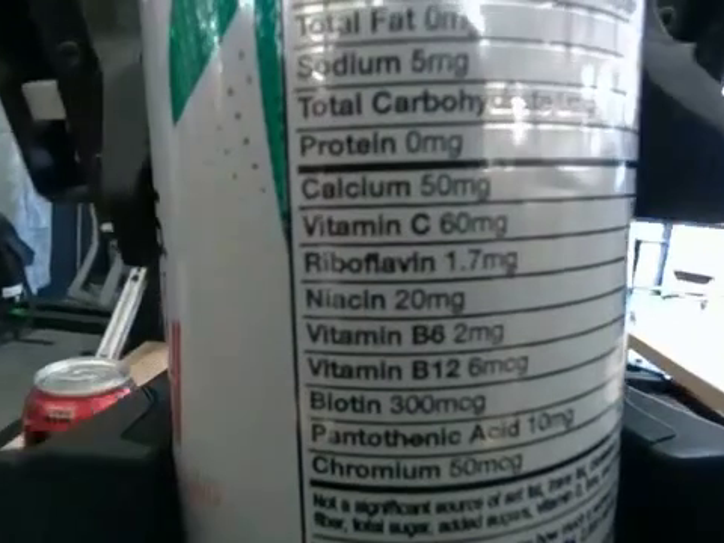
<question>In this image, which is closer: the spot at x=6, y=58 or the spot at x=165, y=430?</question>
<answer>spot at x=165, y=430</answer>
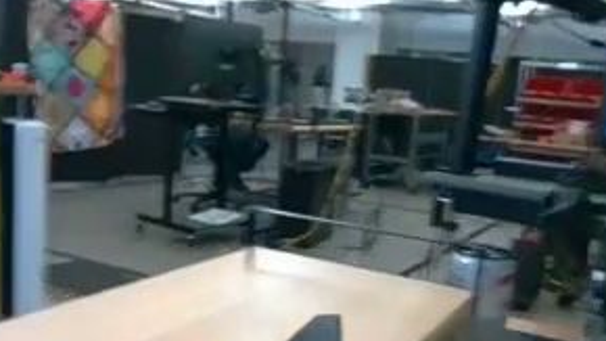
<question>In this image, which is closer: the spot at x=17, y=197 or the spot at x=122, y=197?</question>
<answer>spot at x=17, y=197</answer>
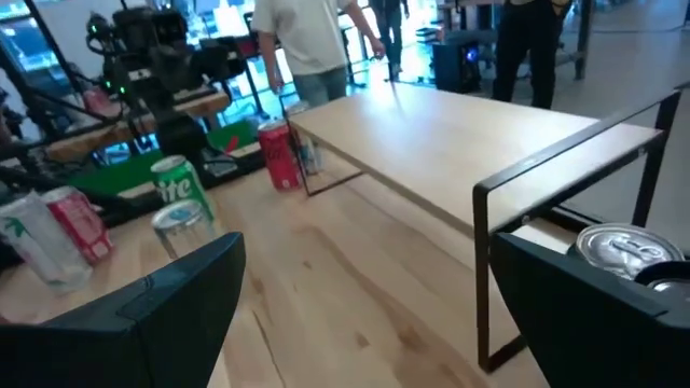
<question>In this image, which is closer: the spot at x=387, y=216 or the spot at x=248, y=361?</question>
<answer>spot at x=248, y=361</answer>
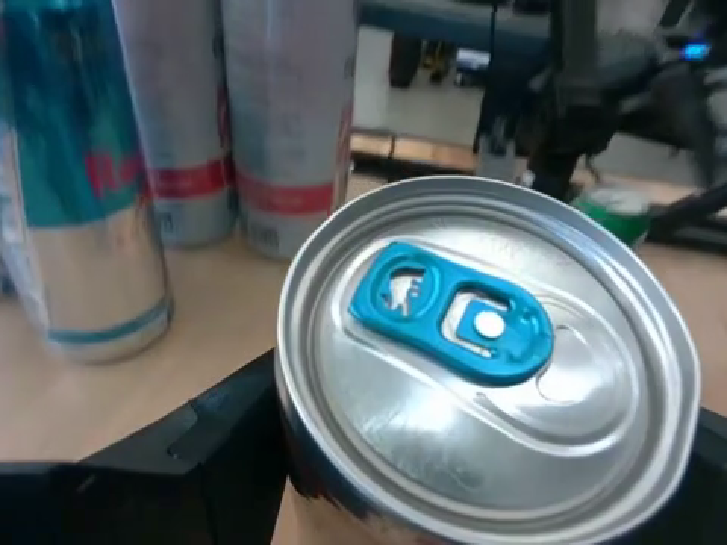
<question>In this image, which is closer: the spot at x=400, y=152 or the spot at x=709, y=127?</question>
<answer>spot at x=709, y=127</answer>
